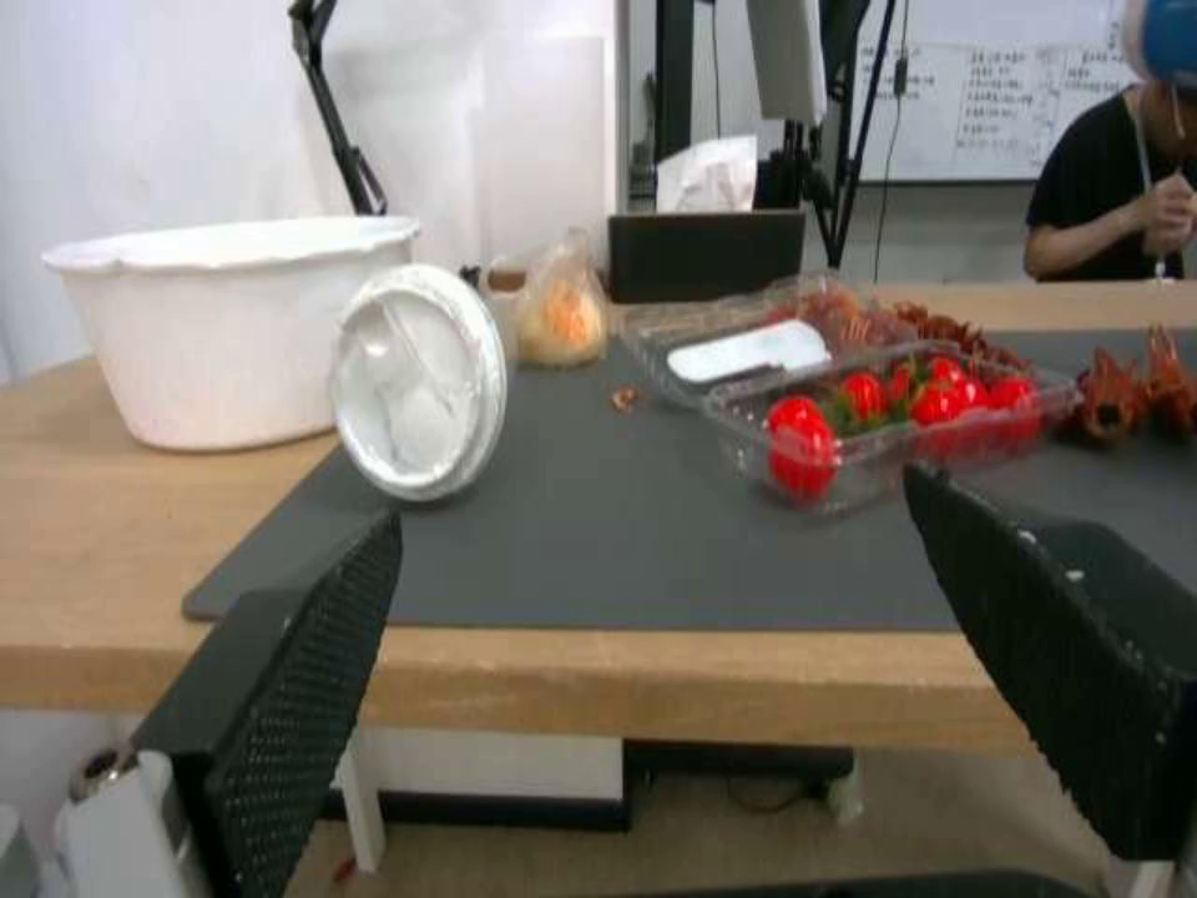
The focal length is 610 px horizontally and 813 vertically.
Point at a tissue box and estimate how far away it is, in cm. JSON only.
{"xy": [687, 257], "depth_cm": 71.9}
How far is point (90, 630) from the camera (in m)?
0.25
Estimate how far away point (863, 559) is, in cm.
26.2
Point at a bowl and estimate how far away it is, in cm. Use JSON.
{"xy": [210, 322], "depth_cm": 35.0}
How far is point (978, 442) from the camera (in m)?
0.32
